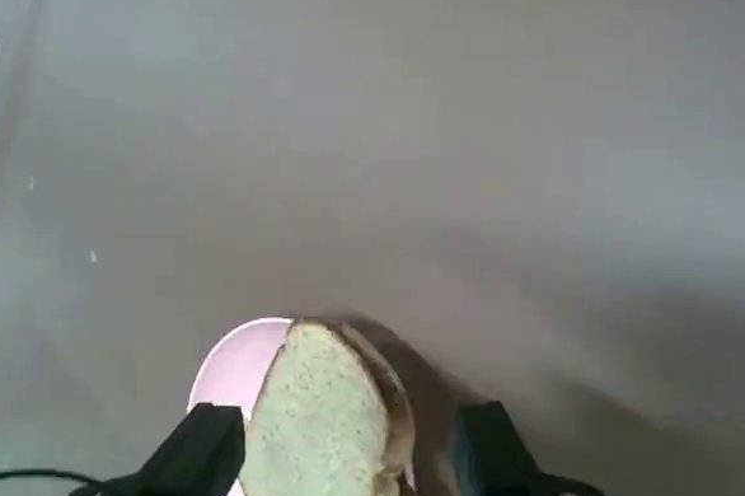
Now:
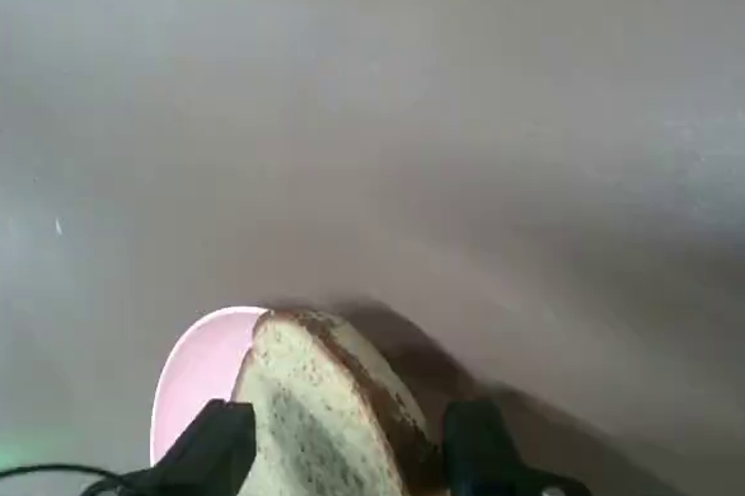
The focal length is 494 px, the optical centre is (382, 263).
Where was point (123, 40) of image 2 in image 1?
[168, 115]
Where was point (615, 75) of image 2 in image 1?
[513, 183]
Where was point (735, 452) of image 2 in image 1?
[574, 398]
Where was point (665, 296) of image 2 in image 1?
[539, 311]
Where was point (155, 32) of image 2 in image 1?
[198, 113]
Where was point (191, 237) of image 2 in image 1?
[220, 268]
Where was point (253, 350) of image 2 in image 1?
[286, 344]
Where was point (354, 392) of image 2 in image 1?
[358, 364]
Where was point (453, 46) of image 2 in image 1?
[420, 154]
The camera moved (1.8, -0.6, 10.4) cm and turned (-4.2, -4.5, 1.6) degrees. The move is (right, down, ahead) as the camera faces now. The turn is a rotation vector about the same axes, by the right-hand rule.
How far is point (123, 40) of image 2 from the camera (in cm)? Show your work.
Same point in image 1: (168, 115)
Lens distortion: small
Without the rotation = (168, 115) rotated by (4.2, 4.5, -1.6) degrees = (204, 85)
Shift in x = 204 − 123 = 81 px
Pixels from centre = 204 − 382 = -178 px
Depth = (focal length × move right − pixels from centre × move ahead) / shift = (494 × 1.8 − (-178) × 10.4) / 81 = (889.2 − (-1851.2)) / 81 = 2740.4 / 81 = 33.8 cm
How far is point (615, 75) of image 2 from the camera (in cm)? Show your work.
Same point in image 1: (513, 183)
Lens distortion: small
Without the rotation = (513, 183) rotated by (4.2, 4.5, -1.6) degrees = (555, 139)
Shift in y = 139 − 75 = 64 px
Pixels from centre = 139 − 263 = -124 px
Depth = (focal length × move down − pixels from centre × move ahead) / shift = (494 × (-0.6) − (-124) × 10.4) / 64 = (-296.4 − (-1289.6)) / 64 = 993.2 / 64 = 15.5 cm
